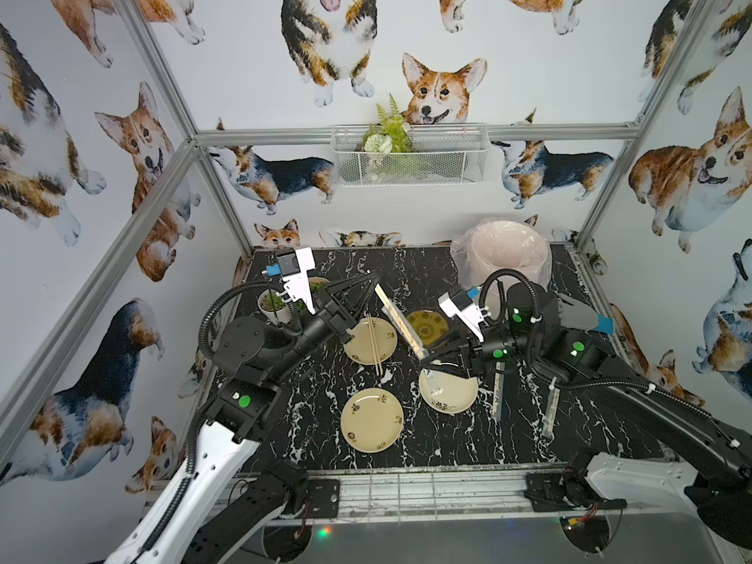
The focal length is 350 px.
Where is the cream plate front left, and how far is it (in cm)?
(371, 417), 85.7 cm
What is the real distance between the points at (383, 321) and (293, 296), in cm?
55.7
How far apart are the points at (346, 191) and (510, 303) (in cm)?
75.5
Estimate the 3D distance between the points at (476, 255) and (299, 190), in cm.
60.4
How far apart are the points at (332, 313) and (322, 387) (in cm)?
52.3
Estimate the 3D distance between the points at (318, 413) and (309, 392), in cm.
6.1
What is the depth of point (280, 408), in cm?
47.7
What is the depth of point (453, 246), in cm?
96.5
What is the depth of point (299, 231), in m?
1.25
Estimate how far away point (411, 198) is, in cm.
114.7
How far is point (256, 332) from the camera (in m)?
0.42
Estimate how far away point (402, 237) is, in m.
1.27
